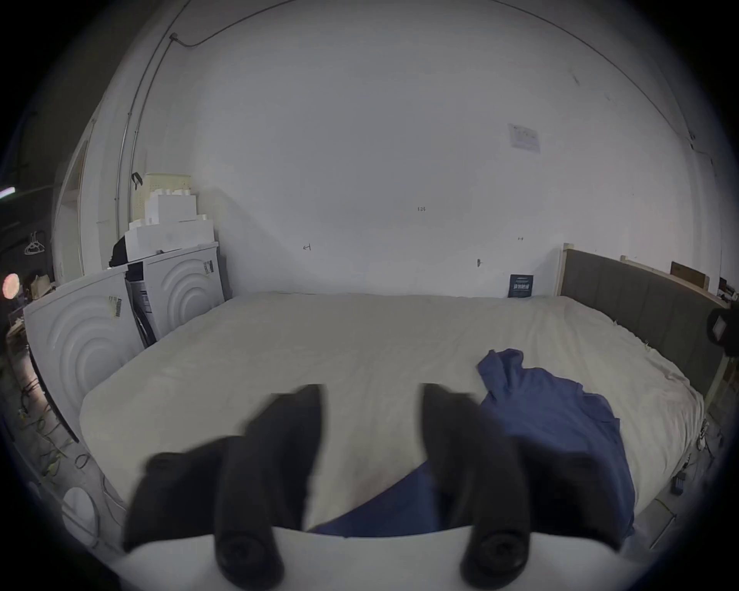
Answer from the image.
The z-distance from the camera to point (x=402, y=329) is 75.8 centimeters.
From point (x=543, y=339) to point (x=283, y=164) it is 152.2 centimeters.
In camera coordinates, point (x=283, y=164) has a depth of 107.2 centimeters.
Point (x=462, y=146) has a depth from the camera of 94.6 centimeters.
